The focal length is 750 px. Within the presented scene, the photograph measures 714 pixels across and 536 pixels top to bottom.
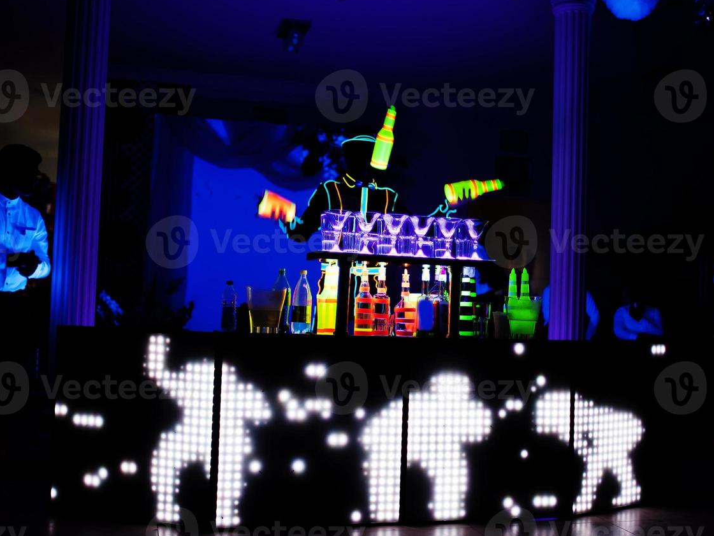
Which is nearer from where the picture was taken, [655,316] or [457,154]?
[655,316]

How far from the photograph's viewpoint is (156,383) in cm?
368

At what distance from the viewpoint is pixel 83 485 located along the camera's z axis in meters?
3.72

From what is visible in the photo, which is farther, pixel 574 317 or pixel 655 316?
pixel 655 316

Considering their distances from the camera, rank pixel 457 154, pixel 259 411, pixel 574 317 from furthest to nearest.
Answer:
1. pixel 457 154
2. pixel 574 317
3. pixel 259 411

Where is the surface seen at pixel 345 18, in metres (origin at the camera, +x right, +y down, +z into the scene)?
(-0.12, -2.58, 7.78)

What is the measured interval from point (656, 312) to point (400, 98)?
181 inches

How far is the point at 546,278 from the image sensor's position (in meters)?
10.4

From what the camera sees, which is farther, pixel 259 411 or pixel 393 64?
pixel 393 64

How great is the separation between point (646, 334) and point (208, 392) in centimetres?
646

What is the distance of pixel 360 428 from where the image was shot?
144 inches

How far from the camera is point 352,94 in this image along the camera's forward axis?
34.2ft

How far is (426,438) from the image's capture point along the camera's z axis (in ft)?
12.2

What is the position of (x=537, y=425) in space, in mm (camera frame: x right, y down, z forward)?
(947, 826, 3908)

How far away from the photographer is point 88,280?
15.2ft

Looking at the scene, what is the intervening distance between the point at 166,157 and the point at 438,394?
6.79 meters

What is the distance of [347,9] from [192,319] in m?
4.33

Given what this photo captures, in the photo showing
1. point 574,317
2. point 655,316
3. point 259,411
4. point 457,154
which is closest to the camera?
point 259,411

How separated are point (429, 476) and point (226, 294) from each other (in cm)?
159

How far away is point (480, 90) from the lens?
34.1 ft

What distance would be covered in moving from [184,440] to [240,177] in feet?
21.8

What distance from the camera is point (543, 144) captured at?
10.7 metres

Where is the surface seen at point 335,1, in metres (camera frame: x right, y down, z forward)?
(-0.21, -2.59, 7.29)
